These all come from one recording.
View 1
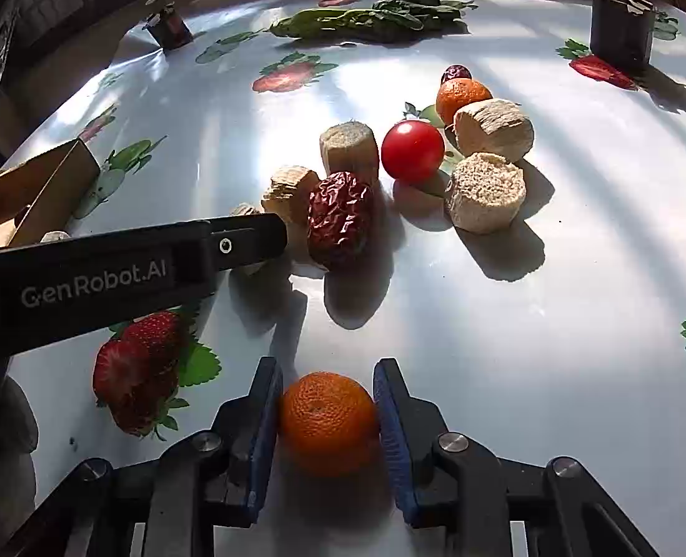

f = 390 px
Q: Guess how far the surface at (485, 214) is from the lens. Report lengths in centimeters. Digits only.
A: 14.4
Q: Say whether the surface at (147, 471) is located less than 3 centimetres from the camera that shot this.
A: No
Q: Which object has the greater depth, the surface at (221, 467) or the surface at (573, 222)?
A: surface at (573, 222)
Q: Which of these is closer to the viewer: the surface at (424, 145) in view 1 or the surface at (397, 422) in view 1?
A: surface at (397, 422) in view 1
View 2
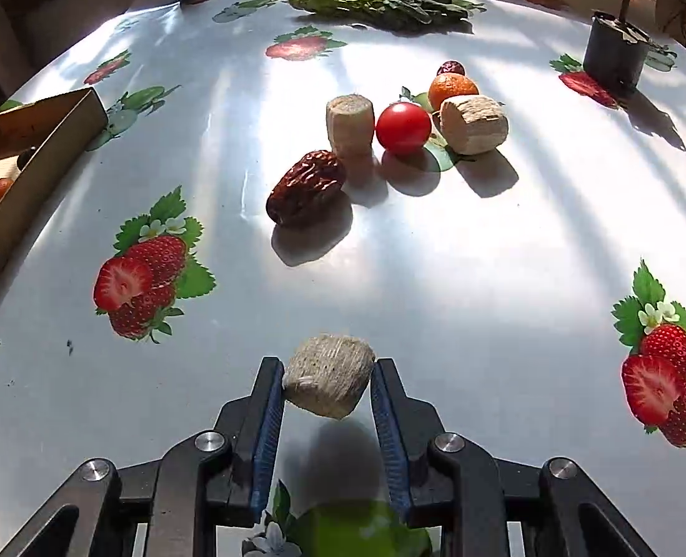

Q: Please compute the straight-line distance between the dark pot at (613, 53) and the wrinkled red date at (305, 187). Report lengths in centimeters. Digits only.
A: 29.7
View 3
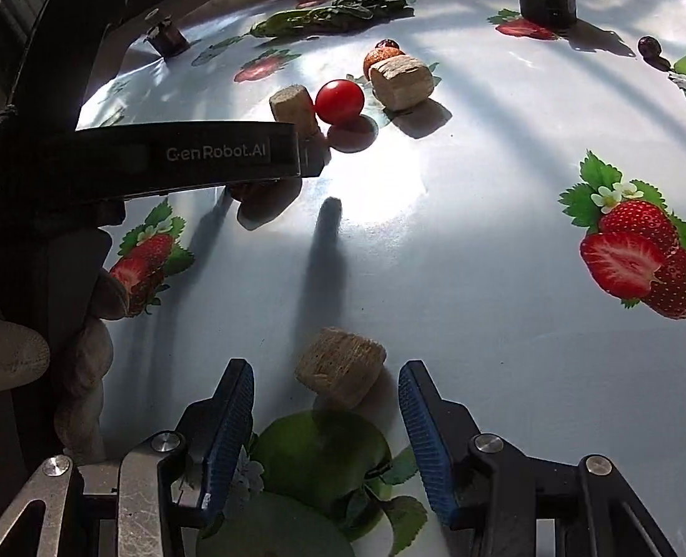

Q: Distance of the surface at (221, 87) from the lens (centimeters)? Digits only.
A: 35.0
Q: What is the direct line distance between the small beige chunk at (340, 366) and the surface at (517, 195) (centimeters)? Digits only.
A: 11.2
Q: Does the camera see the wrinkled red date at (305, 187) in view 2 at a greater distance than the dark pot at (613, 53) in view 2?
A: No
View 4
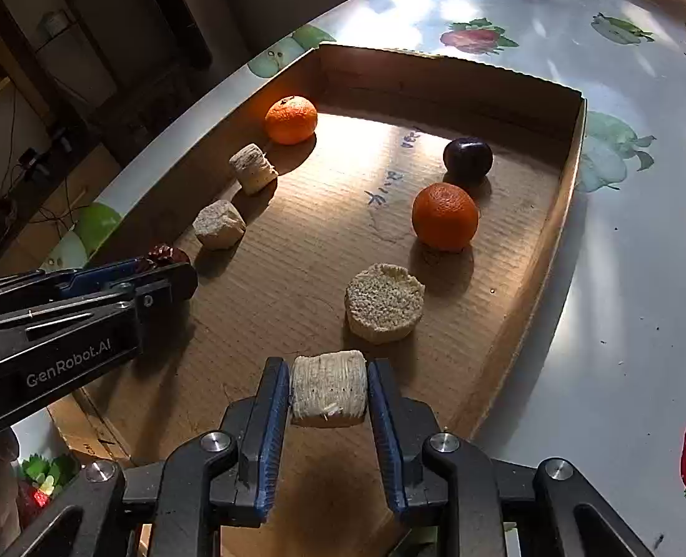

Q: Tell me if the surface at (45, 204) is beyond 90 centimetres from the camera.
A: Yes
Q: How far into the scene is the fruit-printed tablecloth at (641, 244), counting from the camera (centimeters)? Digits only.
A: 15.9
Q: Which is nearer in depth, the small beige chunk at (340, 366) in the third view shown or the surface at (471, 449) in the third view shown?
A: surface at (471, 449) in the third view shown
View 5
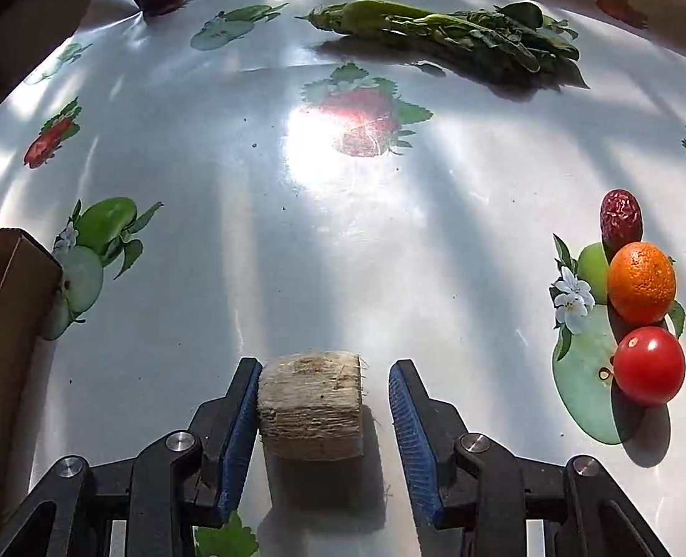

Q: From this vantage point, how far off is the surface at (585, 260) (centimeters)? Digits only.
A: 14.6
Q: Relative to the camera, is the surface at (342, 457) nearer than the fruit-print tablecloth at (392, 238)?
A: Yes
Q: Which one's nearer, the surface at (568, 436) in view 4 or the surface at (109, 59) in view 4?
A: surface at (568, 436) in view 4
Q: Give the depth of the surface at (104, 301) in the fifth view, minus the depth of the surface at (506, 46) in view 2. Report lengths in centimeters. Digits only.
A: -12.8
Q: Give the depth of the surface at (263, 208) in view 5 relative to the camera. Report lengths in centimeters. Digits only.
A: 17.6
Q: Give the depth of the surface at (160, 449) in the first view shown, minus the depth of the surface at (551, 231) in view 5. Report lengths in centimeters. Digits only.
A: -2.5
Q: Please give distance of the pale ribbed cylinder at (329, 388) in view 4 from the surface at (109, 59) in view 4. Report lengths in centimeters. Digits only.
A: 197.8
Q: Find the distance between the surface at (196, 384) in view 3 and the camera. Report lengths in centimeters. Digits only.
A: 15.3
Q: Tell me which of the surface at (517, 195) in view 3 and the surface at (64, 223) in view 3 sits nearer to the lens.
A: surface at (64, 223) in view 3
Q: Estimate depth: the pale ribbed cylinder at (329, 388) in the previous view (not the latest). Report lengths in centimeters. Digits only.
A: 11.1
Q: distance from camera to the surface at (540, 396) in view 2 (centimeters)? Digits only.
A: 13.3
